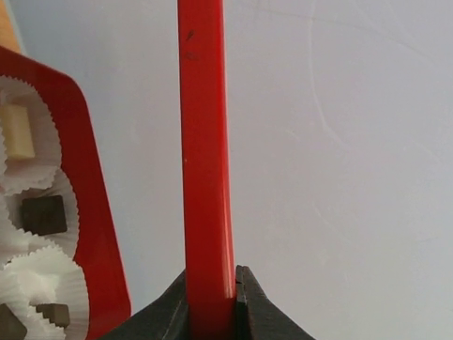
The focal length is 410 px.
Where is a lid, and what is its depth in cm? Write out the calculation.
Pixel: (204, 168)
Opposite edges: (183, 184), (229, 183)
Span in the image = sqrt((229 - 183)^2 + (184 - 183)^2) = 46 px
True span ≈ 1.2 cm
Distance from the camera = focal length * true span / span in the image = 410 * 1.2 / 46 = 10.7 cm
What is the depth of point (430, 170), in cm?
39.3
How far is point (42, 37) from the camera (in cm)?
37.9
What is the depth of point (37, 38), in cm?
37.8
